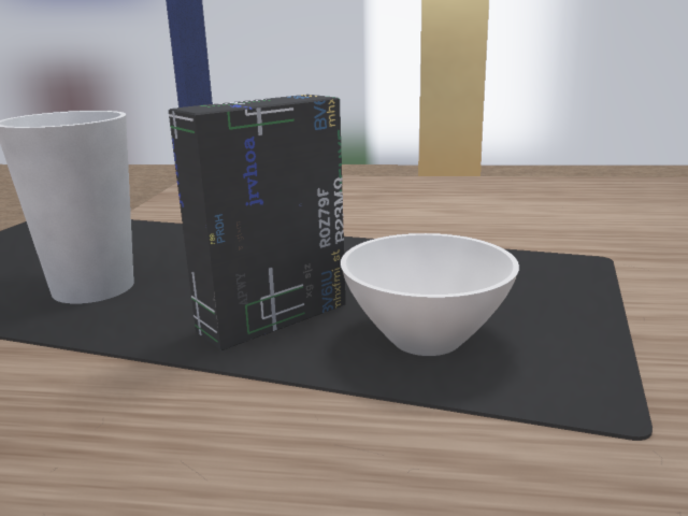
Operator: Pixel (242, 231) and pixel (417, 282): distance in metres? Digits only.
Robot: 0.10
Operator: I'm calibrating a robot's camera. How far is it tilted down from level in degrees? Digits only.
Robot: 21
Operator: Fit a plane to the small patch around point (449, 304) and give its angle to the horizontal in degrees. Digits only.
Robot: 74
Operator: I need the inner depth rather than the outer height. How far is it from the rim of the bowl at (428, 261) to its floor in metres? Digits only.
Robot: 0.04
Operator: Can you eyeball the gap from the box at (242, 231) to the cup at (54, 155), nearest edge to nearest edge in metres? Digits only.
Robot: 0.07
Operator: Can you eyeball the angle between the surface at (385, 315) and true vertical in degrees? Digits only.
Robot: 28
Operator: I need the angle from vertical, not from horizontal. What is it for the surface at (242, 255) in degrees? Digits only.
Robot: 0
